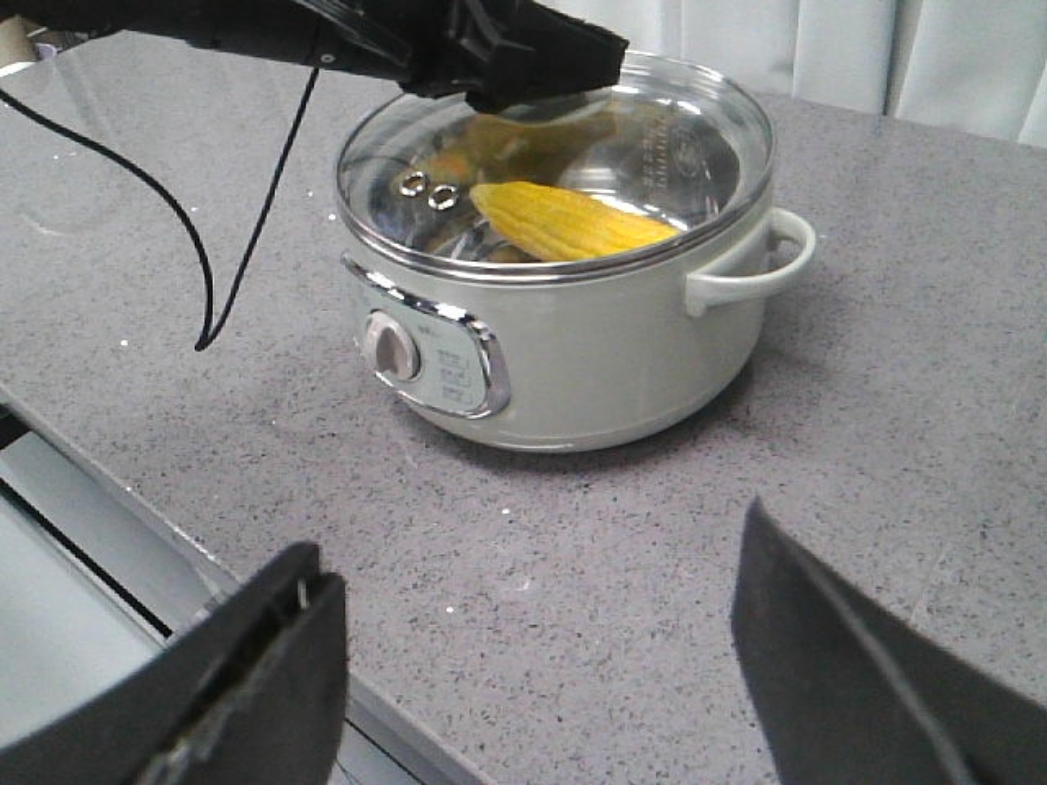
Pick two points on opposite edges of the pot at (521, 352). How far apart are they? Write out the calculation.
Actual size ~ 23.0 cm
Opposite edges: (350, 300), (797, 215)
Size in the image = sqrt((797 - 350)**2 + (300 - 215)**2) = 455 px
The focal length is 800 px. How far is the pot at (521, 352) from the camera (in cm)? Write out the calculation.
Distance from the camera = focal length * actual size / size in the image = 800 * 23.0 / 455 = 40.4 cm
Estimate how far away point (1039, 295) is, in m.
0.519
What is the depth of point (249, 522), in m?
0.448
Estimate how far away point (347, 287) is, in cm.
43.3
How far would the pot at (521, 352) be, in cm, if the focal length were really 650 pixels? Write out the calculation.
Distance from the camera = focal length * actual size / size in the image = 650 * 23.0 / 455 = 32.9 cm
